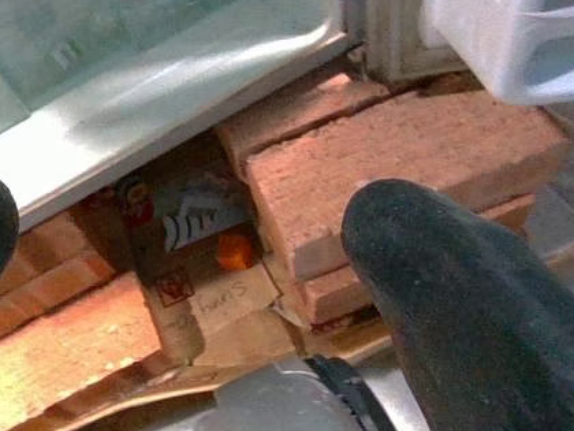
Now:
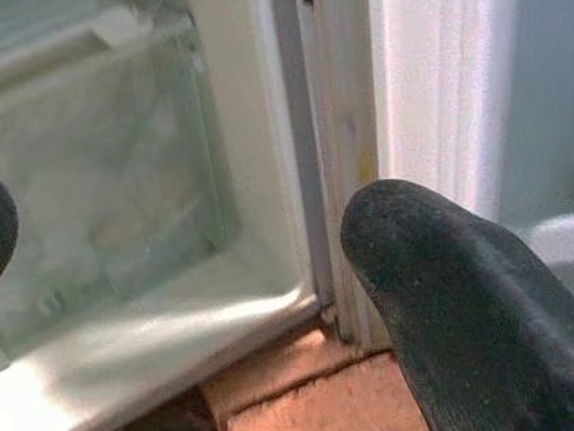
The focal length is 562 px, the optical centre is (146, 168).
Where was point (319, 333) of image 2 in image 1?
[344, 75]
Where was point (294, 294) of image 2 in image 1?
[321, 31]
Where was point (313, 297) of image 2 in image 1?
[342, 35]
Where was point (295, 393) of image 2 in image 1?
[316, 131]
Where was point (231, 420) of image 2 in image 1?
[250, 159]
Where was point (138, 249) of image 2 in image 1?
out of view
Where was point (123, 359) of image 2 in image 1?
[143, 102]
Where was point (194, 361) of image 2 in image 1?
[215, 101]
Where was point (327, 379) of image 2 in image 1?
[349, 117]
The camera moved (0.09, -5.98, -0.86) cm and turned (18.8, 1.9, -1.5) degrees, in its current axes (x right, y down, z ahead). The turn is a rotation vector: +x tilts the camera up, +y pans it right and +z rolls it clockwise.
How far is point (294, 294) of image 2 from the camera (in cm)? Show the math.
In image 1: (321, 31)
Lens distortion: small
Corrected for the turn = (321, 31) rotated by (-18.8, -1.9, 1.5) degrees = (298, 223)
Shift in y = 223 - 294 = -71 px
Pixels from centre = 223 - 168 = 55 px
Depth = (focal length * move down - pixels from centre * move ahead) / shift = (562 * (-5.98) - 55 * (-0.86)) / (-71) = (-3360.76 - (-47.3)) / (-71) = -3313.46 / (-71) = 46.7 cm
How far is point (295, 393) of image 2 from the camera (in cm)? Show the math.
In image 1: (316, 131)
Lens distortion: small
Corrected for the turn = (316, 131) rotated by (-18.8, -1.9, 1.5) degrees = (300, 323)
Shift in y = 323 - 393 = -70 px
Pixels from centre = 323 - 168 = 155 px
Depth = (focal length * move down - pixels from centre * move ahead) / shift = (562 * (-5.98) - 155 * (-0.86)) / (-70) = (-3360.76 - (-133.3)) / (-70) = -3227.46 / (-70) = 46.1 cm
